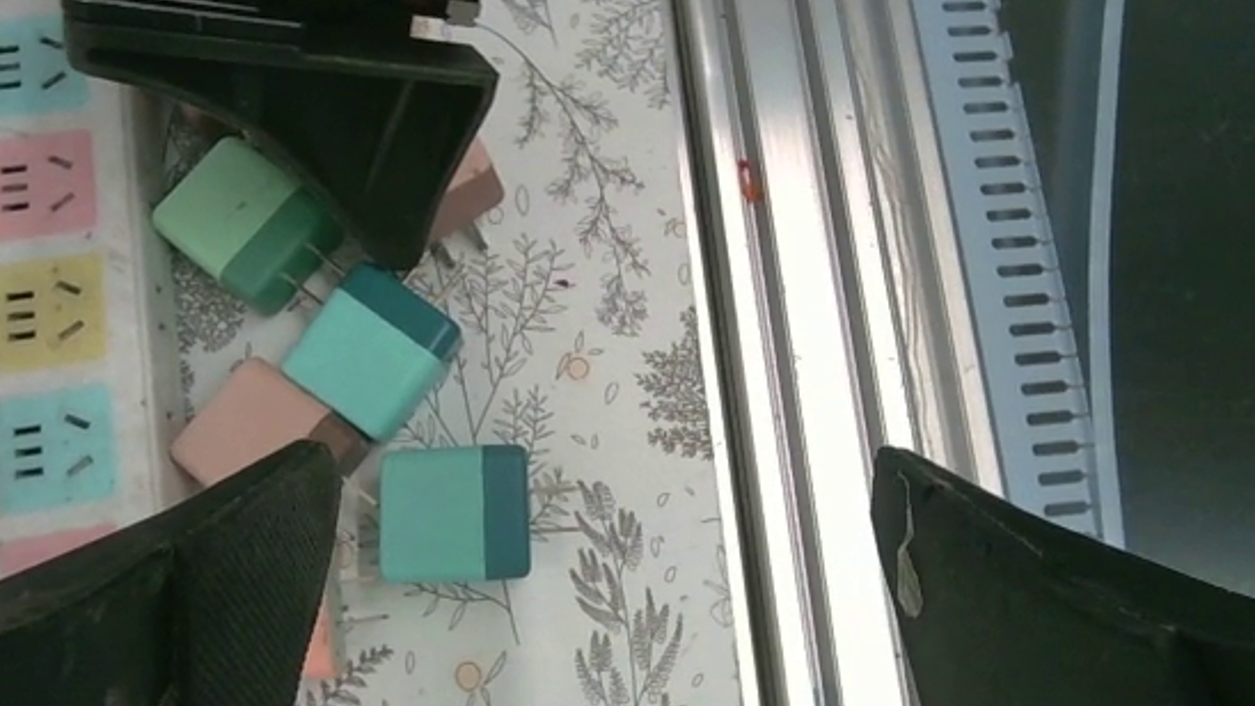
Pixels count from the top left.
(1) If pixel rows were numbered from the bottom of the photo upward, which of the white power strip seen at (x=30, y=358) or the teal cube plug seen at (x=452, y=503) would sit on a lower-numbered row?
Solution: The teal cube plug.
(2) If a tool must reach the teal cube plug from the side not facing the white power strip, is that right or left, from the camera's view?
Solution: Right.
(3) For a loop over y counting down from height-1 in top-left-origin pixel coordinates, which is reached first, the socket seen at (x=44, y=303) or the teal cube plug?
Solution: The teal cube plug.
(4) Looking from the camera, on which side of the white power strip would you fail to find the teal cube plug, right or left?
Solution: Left.
